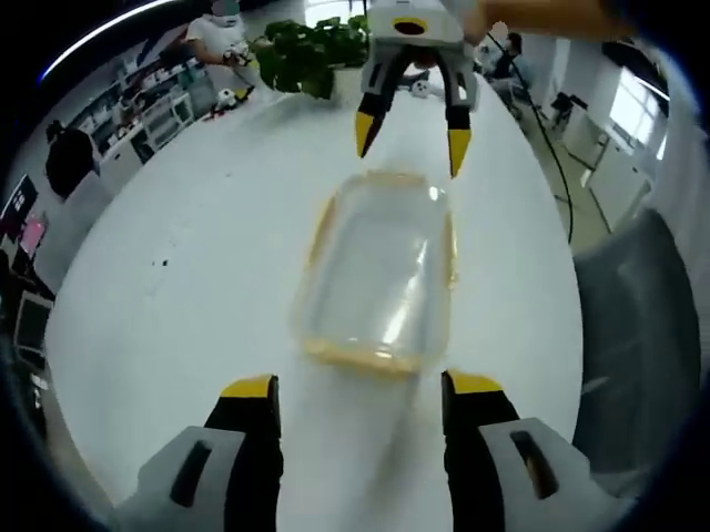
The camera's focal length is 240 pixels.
depth at the spot at (232, 433): 5.4 cm
depth at the spot at (340, 288): 24.2 cm
depth at the spot at (424, 421): 16.8 cm
depth at the spot at (353, 236): 27.8 cm
depth at the spot at (492, 371): 18.8 cm
